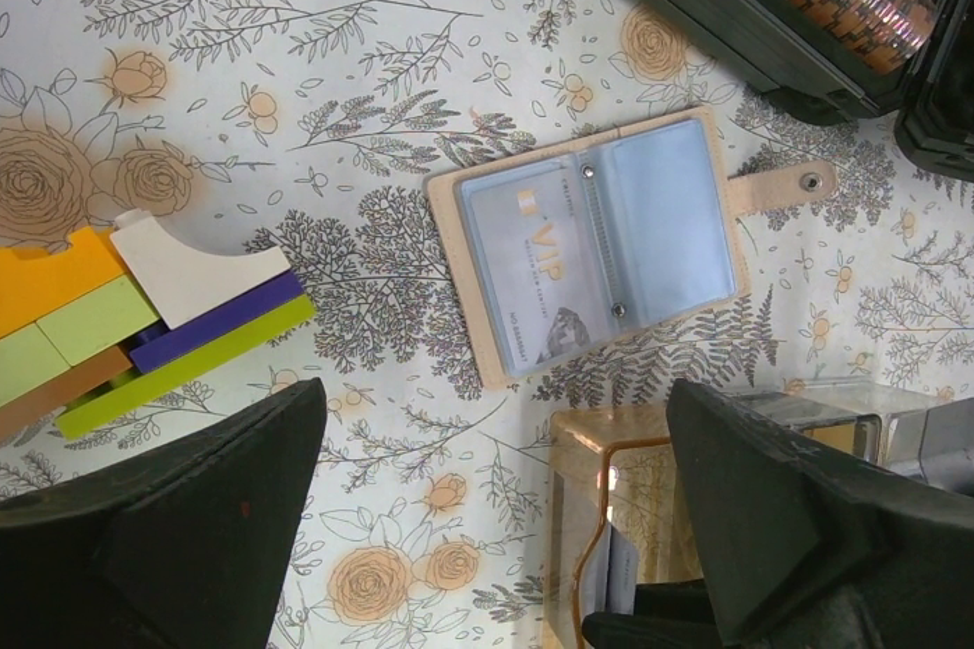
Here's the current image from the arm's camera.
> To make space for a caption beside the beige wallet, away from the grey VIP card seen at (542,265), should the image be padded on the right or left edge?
right
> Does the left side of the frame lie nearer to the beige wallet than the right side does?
no
